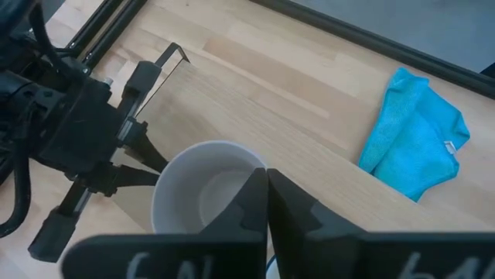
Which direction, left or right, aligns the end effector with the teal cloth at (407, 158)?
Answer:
That's right.
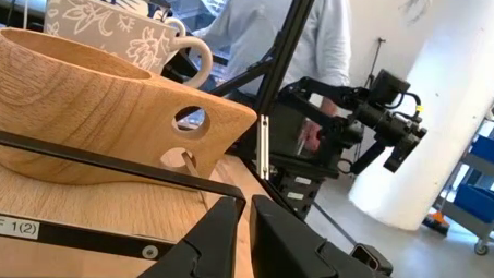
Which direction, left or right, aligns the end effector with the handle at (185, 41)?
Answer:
That's left.
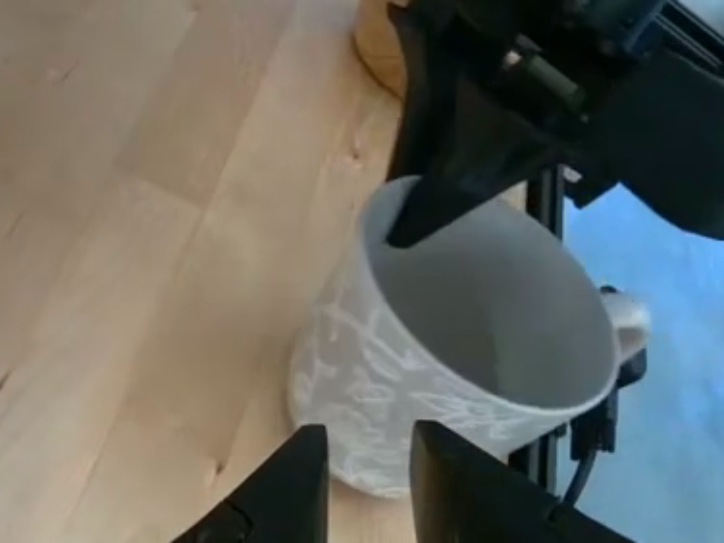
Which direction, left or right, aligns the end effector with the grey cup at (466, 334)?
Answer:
That's right.
